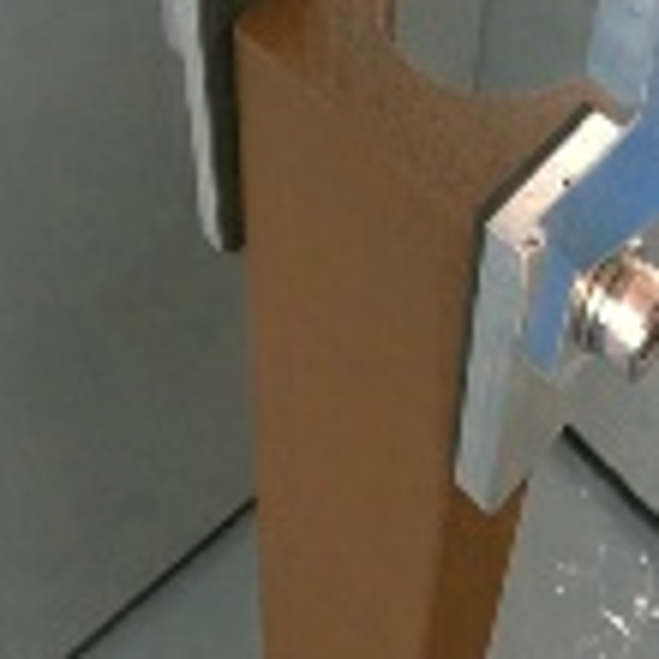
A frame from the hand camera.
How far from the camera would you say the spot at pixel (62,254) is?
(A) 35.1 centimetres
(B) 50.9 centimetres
(A) 35.1 centimetres
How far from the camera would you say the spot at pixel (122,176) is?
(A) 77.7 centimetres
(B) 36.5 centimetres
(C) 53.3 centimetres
(B) 36.5 centimetres
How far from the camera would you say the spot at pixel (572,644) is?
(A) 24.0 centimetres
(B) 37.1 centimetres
(B) 37.1 centimetres
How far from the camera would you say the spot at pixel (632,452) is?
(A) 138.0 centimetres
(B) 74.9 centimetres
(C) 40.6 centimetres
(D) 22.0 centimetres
(C) 40.6 centimetres
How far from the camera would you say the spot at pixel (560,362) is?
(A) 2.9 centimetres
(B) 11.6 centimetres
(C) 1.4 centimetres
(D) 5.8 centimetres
(B) 11.6 centimetres
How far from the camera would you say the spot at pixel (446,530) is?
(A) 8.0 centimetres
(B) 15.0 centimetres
(B) 15.0 centimetres
